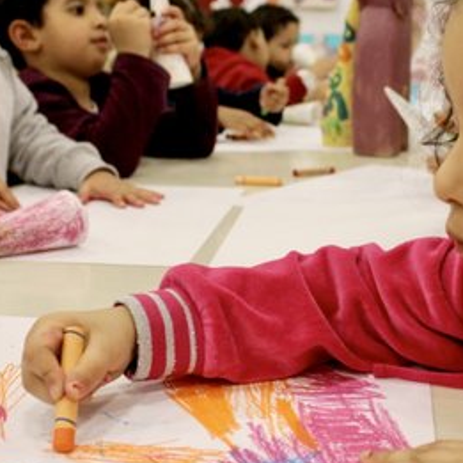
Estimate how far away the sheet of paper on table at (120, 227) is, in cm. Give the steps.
Endpoints: (25, 259), (239, 191)
Physical size ≈ 23.4 cm
Apparent size = √((239 - 25)² + (259 - 191)²) = 225 px
Focal length ≈ 900 px
Depth = focal length × physical size / apparent size = 900 × 23.4 / 225 = 93.6 cm
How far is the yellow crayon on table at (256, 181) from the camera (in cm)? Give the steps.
Endpoints: (235, 180), (283, 182)
Physical size ≈ 6.6 cm
Apparent size = √((283 - 235)² + (182 - 180)²) = 48 px
Depth = focal length × physical size / apparent size = 900 × 6.6 / 48 = 123.8 cm
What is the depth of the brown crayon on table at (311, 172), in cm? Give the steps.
Endpoints: (291, 174), (336, 170)
Physical size ≈ 6.6 cm
Apparent size = √((336 - 291)² + (174 - 170)²) = 45 px
Depth = focal length × physical size / apparent size = 900 × 6.6 / 45 = 132.0 cm
